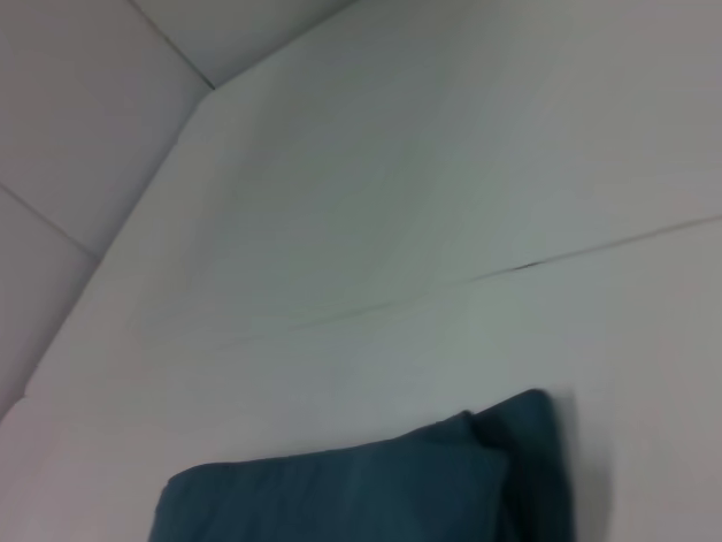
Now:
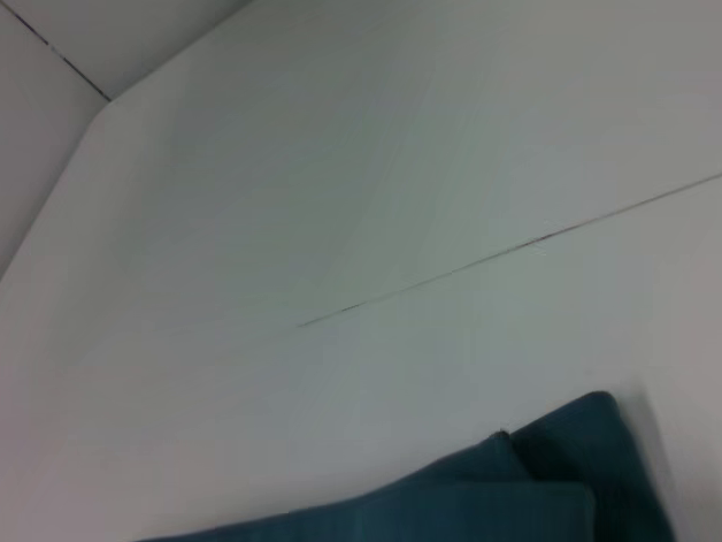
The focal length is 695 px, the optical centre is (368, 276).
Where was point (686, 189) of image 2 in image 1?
[641, 238]
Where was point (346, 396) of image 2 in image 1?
[368, 373]
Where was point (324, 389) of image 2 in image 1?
[353, 365]
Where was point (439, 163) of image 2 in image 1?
[468, 189]
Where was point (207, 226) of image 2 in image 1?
[281, 218]
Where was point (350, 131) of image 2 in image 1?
[404, 149]
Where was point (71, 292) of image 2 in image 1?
[169, 262]
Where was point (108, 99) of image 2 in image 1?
[212, 87]
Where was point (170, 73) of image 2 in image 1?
[267, 69]
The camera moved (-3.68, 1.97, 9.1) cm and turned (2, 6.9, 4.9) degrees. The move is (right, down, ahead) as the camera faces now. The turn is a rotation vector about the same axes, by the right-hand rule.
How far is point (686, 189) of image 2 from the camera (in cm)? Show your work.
In image 1: (641, 238)
Lens distortion: small
With the camera's turn undone = (641, 238) rotated by (-2, -6.9, -4.9) degrees = (545, 245)
Disparity in x = 545 − 686 = -141 px
Pixels from centre = 545 − 368 = 177 px
Depth = (focal length × move right − pixels from centre × move ahead) / disparity = (695 × (-3.68) − 177 × 9.1) / (-141) = (-2557.6 − 1610.7) / (-141) = -4168.3 / (-141) = 29.6 cm
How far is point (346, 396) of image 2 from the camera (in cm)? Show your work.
In image 1: (368, 373)
Lens distortion: small
With the camera's turn undone = (368, 373) rotated by (-2, -6.9, -4.9) degrees = (293, 402)
Disparity in x = 293 − 346 = -53 px
Pixels from centre = 293 − 368 = -75 px
Depth = (focal length × move right − pixels from centre × move ahead) / disparity = (695 × (-3.68) − (-75) × 9.1) / (-53) = (-2557.6 − (-682.5)) / (-53) = -1875.1 / (-53) = 35.4 cm
